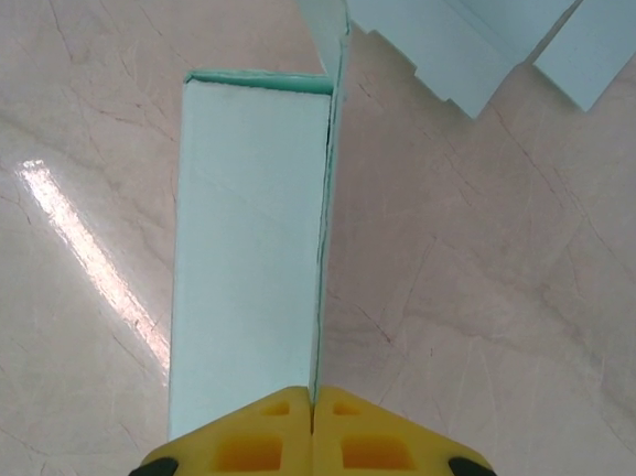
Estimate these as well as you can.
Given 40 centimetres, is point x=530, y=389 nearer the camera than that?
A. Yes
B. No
A.
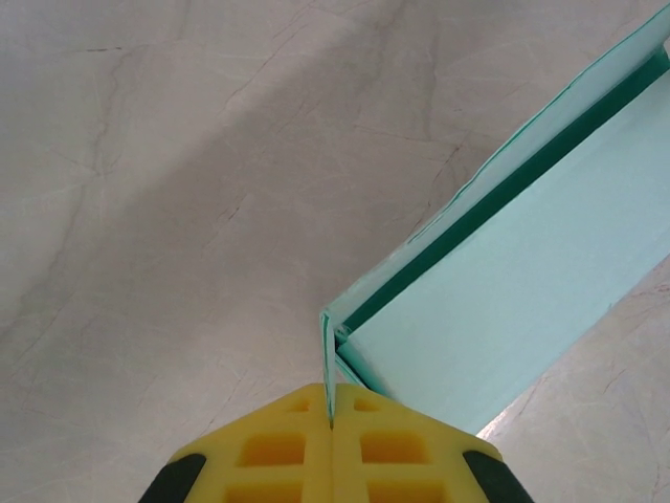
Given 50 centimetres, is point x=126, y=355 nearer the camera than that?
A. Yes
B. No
A.
